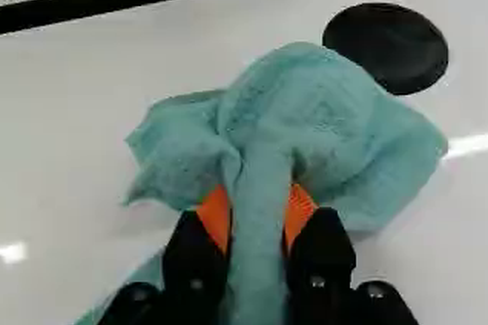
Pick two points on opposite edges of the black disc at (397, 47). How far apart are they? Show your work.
Physical size: about 8.6 cm
Edge pixels: (345, 10), (439, 77)
Size in the image = sqrt((439 - 345)^2 + (77 - 10)^2) = 115 px
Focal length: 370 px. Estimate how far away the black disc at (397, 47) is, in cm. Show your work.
Depth = focal length * physical size / size in the image = 370 * 8.6 / 115 = 27.7 cm
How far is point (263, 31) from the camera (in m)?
0.28
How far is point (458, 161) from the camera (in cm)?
22.5
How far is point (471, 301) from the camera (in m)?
0.19
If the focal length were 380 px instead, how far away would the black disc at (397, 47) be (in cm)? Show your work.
Depth = focal length * physical size / size in the image = 380 * 8.6 / 115 = 28.4 cm
